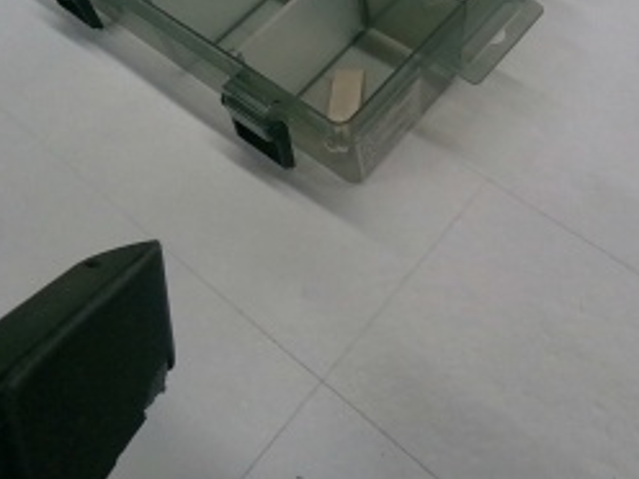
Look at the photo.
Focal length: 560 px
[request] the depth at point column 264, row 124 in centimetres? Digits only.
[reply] 19.0
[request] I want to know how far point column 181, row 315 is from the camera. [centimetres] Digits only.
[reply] 19.9
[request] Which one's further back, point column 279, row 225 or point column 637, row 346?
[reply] point column 279, row 225
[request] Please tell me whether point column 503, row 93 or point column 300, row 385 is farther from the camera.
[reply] point column 503, row 93
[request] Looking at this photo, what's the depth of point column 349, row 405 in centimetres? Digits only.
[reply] 17.6
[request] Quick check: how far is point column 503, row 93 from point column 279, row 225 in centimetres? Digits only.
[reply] 10.1
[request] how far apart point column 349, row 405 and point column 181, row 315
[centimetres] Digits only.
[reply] 6.6
